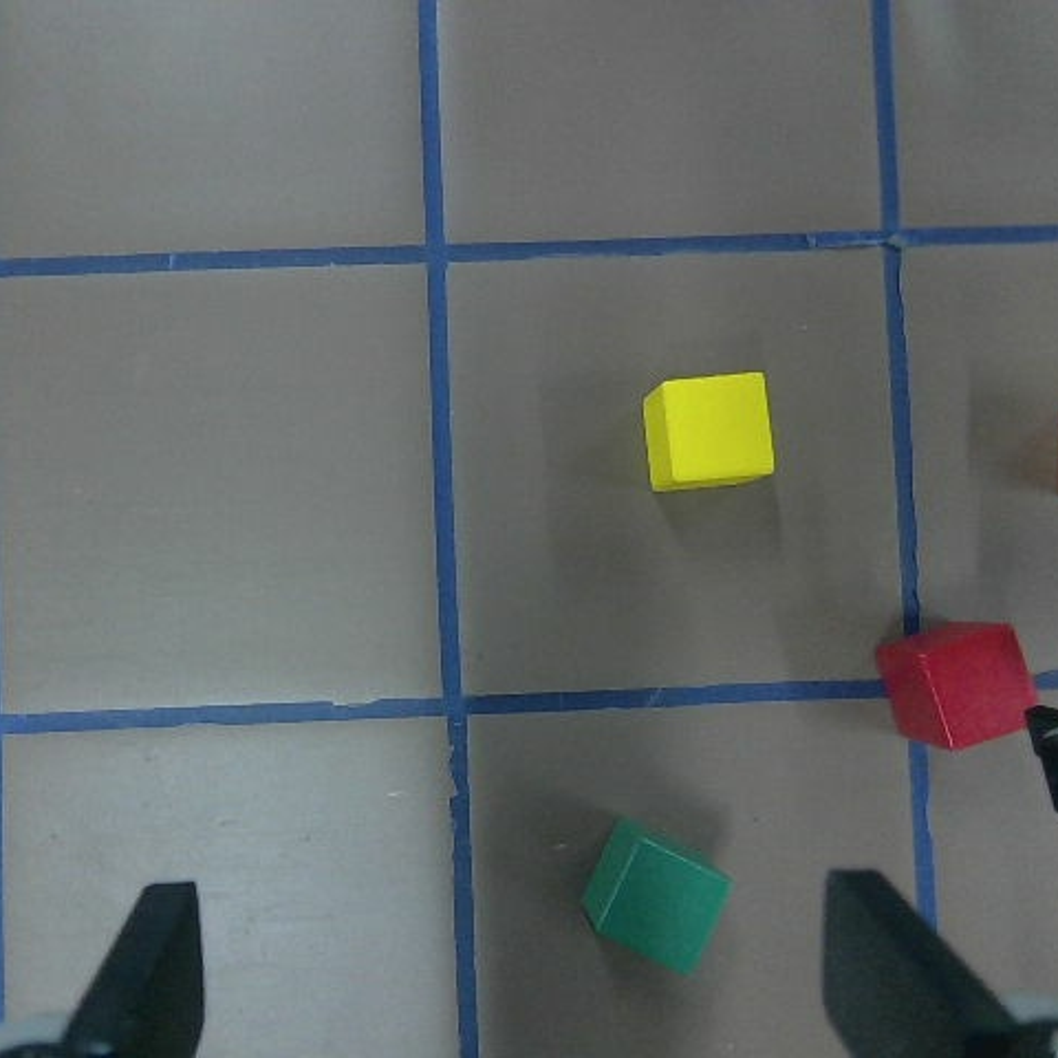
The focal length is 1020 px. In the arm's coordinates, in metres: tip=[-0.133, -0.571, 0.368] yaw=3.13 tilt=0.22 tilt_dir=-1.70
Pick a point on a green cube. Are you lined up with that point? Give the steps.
Green cube: pixel (655, 898)
Going straight down, the gripper lands at: (438, 718)
Offset right in the picture ≈ 0.098 m
Offset up in the picture ≈ -0.080 m
Picture right, in the arm's axes = (cos(yaw), sin(yaw)) = (cos(3.13), sin(3.13)) = (-1.000, 0.012)
Picture up, in the arm's axes = (-sin(yaw), cos(yaw)) = (-0.012, -1.000)
Move = offset right * picture right + offset up * picture up = 0.098 * (-1.000, 0.012) + (-0.080) * (-0.012, -1.000) = (-0.097, 0.081) m
Goal = tip + move = (-0.133, -0.571) + (-0.097, 0.081) = (-0.230, -0.490) m
Length of the move = sqrt((-0.097)^2 + 0.081^2) = 0.126 m
Lined up (within 0.02 m)? 0.126 >= 0.02, so no
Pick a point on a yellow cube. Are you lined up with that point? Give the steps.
Yellow cube: pixel (706, 424)
Going straight down, the gripper lands at: (438, 718)
Offset right in the picture ≈ 0.128 m
Offset up in the picture ≈ 0.141 m
Picture right, in the arm's axes = (cos(yaw), sin(yaw)) = (cos(3.13), sin(3.13)) = (-1.000, 0.012)
Picture up, in the arm's axes = (-sin(yaw), cos(yaw)) = (-0.012, -1.000)
Move = offset right * picture right + offset up * picture up = 0.128 * (-1.000, 0.012) + 0.141 * (-0.012, -1.000) = (-0.130, -0.139) m
Goal = tip + move = (-0.133, -0.571) + (-0.130, -0.139) = (-0.263, -0.710) m
Length of the move = sqrt((-0.130)^2 + (-0.139)^2) = 0.190 m
Lined up (within 0.02 m)? 0.190 >= 0.02, so no
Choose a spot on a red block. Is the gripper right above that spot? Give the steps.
Red block: pixel (959, 684)
Going straight down, the gripper lands at: (438, 718)
Offset right in the picture ≈ 0.245 m
Offset up in the picture ≈ 0.016 m
Picture right, in the arm's axes = (cos(yaw), sin(yaw)) = (cos(3.13), sin(3.13)) = (-1.000, 0.012)
Picture up, in the arm's axes = (-sin(yaw), cos(yaw)) = (-0.012, -1.000)
Move = offset right * picture right + offset up * picture up = 0.245 * (-1.000, 0.012) + 0.016 * (-0.012, -1.000) = (-0.245, -0.013) m
Goal = tip + move = (-0.133, -0.571) + (-0.245, -0.013) = (-0.378, -0.584) m
Length of the move = sqrt((-0.245)^2 + (-0.013)^2) = 0.245 m
Lined up (within 0.02 m)? 0.245 >= 0.02, so no
